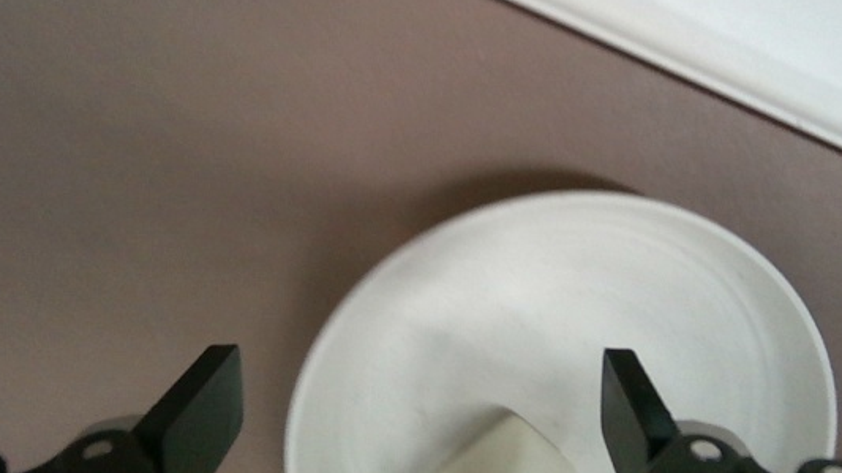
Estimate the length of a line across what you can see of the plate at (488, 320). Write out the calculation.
Actual size: about 17.8 cm
Edges: (299, 378), (810, 320)
Size in the image = sqrt((810 - 299)^2 + (378 - 320)^2) = 514 px
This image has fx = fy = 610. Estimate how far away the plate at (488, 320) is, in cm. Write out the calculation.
Distance = focal length * actual size / size in the image = 610 * 17.8 / 514 = 21.1 cm
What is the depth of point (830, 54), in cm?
21.4
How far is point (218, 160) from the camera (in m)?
0.214
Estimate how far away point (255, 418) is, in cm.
23.6
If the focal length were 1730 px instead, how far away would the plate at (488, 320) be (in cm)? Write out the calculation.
Distance = focal length * actual size / size in the image = 1730 * 17.8 / 514 = 59.9 cm
